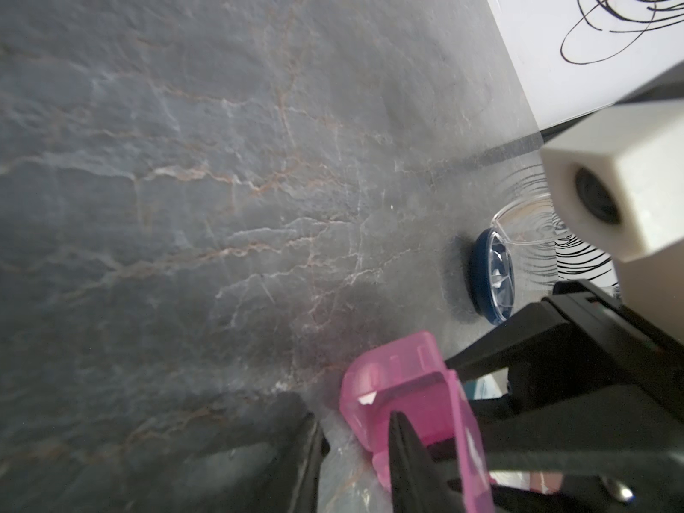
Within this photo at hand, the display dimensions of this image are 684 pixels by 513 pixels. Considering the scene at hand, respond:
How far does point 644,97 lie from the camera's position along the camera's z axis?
6.7cm

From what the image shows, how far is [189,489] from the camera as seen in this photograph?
70 millimetres

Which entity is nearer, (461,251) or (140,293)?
(140,293)

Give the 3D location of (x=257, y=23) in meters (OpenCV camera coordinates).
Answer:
(-0.029, -0.076, 0.102)

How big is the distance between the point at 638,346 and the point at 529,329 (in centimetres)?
3.3

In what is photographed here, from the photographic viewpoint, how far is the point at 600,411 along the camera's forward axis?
3.22 inches

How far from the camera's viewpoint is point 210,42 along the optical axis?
0.088 metres

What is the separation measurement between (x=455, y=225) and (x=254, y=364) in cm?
17.5

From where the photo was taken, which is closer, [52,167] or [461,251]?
[52,167]

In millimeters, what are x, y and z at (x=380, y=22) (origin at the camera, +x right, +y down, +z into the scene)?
(22, -124, 164)

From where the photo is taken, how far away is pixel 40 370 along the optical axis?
0.056 m

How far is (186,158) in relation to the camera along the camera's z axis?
79mm

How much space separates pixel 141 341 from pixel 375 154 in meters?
0.120

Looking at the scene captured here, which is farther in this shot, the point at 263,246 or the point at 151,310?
the point at 263,246

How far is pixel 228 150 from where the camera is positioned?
8.9 centimetres

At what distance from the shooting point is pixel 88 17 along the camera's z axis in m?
0.068
